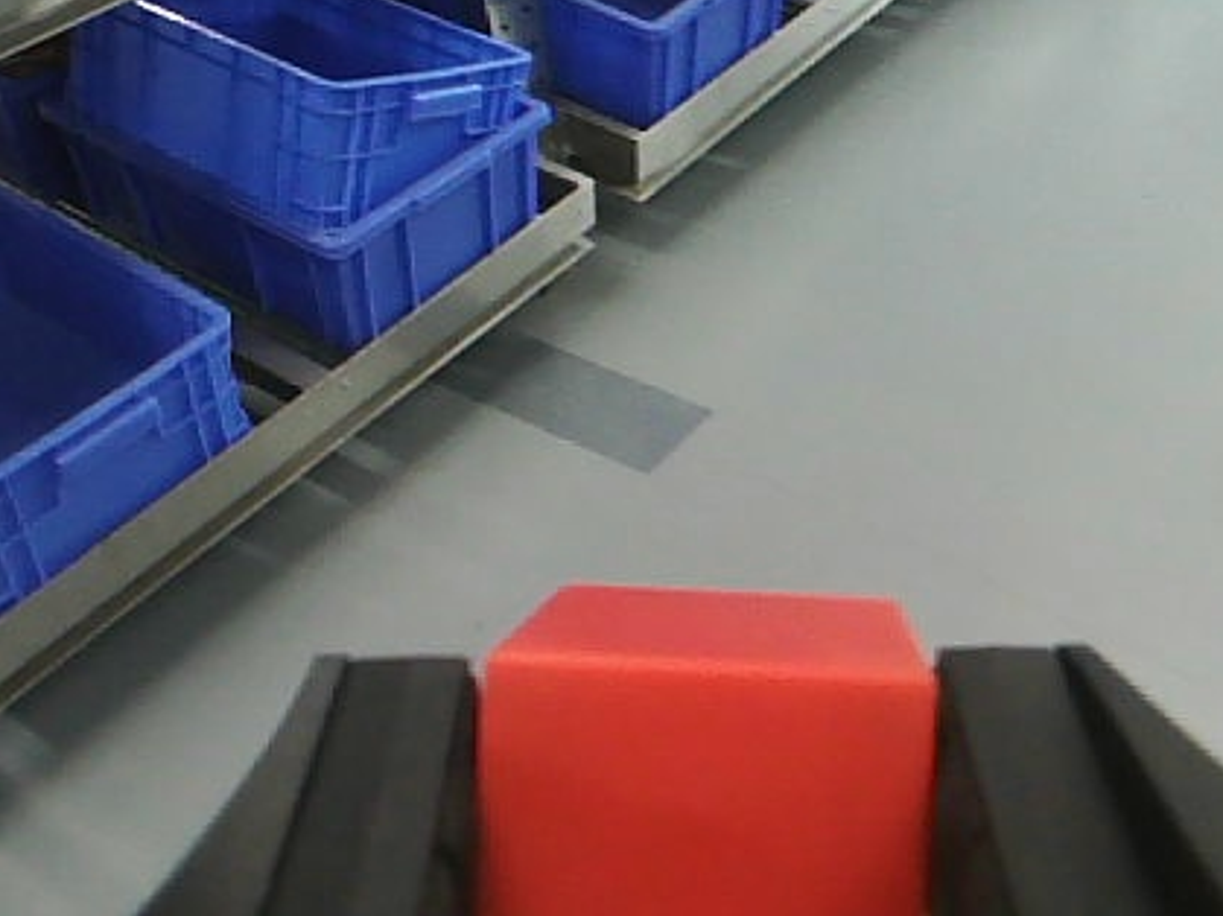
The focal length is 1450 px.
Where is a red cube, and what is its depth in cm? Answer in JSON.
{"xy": [707, 762], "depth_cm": 10.4}
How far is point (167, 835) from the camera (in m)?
1.368
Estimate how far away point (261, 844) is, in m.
0.092
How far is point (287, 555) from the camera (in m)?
1.663
